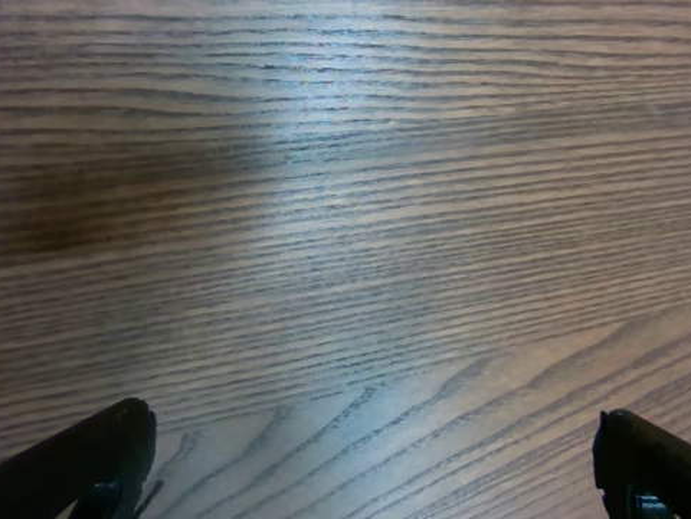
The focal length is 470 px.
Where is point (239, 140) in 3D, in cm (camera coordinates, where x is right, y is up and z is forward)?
(-3.2, 3.6, 14.4)

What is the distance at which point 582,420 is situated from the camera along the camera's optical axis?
20.1cm

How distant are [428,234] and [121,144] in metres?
0.100

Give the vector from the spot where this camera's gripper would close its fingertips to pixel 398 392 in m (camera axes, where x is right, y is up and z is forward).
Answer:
(0.014, -0.016, 0.080)

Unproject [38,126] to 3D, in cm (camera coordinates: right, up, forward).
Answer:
(-8.3, 3.6, 13.1)

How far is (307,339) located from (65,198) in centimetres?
8.3

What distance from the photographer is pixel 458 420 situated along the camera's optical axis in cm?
18.5

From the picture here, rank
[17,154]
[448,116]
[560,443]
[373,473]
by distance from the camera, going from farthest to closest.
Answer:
1. [560,443]
2. [373,473]
3. [448,116]
4. [17,154]

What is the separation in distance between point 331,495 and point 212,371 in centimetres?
6.9

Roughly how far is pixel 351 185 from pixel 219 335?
0.214 ft

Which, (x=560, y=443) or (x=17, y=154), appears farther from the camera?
(x=560, y=443)

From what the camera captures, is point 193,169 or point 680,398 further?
point 680,398

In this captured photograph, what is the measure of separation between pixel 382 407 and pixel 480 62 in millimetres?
128

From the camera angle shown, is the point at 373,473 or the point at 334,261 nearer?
the point at 334,261

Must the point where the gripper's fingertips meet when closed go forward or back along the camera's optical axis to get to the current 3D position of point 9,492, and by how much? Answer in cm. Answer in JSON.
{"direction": "back", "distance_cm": 3.2}

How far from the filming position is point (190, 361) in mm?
155

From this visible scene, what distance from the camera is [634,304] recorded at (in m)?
0.194

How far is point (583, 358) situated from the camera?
0.635 ft

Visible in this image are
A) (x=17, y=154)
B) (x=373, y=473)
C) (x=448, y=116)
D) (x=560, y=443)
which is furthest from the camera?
(x=560, y=443)

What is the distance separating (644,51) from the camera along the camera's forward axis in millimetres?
169

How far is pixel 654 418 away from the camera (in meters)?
0.213

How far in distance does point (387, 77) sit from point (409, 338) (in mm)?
91

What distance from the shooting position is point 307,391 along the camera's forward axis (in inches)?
6.56

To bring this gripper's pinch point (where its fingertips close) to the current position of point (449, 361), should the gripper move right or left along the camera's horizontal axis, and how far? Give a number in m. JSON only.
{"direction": "right", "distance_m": 0.034}

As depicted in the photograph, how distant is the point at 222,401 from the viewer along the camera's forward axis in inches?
6.31

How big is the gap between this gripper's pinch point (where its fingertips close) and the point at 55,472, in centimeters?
5.4

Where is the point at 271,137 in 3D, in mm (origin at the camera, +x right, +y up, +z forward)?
(-22, 37, 146)
